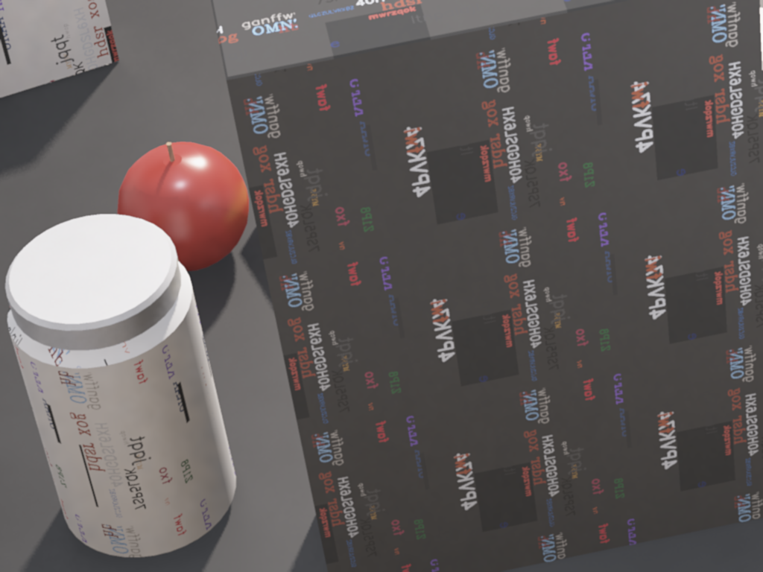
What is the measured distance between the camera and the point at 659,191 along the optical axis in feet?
3.31

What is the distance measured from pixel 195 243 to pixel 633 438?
27.5 centimetres

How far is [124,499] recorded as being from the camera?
1134mm

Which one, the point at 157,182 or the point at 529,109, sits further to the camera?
the point at 157,182

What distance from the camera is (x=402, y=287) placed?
102.1 centimetres

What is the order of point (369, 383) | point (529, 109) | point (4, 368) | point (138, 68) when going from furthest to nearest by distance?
point (138, 68)
point (4, 368)
point (369, 383)
point (529, 109)

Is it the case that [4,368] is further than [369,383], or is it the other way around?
[4,368]

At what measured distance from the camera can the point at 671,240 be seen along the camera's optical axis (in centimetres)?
102.7

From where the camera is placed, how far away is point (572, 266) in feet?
3.37

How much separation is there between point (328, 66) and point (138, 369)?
19.7 centimetres

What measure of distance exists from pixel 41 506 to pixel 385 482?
19.1 cm

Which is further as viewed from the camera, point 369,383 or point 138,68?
point 138,68

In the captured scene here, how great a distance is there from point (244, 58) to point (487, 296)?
14.6cm

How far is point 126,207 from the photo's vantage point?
1.28 metres

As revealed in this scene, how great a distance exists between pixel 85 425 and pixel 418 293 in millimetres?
169

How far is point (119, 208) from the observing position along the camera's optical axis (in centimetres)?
128.7

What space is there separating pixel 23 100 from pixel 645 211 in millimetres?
510

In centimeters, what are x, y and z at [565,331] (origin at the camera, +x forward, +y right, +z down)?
(105.0, 7.2, 1.8)

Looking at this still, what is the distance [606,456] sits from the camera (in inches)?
43.24

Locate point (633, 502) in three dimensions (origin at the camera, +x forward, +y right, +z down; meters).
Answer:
(1.118, 0.106, 0.091)

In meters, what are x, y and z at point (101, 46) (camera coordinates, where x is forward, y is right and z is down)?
(1.434, -0.150, -0.129)

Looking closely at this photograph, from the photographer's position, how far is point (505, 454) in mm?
1088

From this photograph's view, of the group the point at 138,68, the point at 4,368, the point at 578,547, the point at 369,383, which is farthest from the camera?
the point at 138,68
